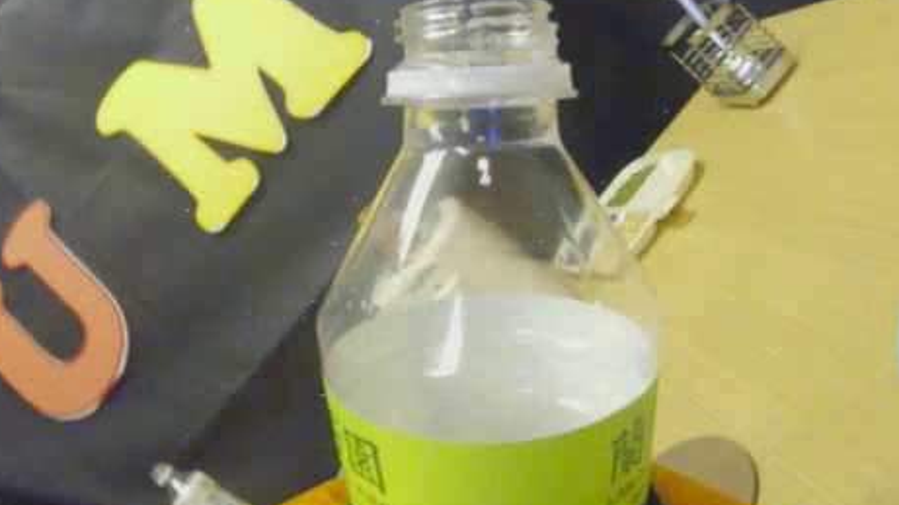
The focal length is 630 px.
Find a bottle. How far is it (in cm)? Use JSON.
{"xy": [482, 320], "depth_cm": 9.7}
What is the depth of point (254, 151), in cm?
77.8
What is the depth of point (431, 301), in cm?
9.8
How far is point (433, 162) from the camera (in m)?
0.105
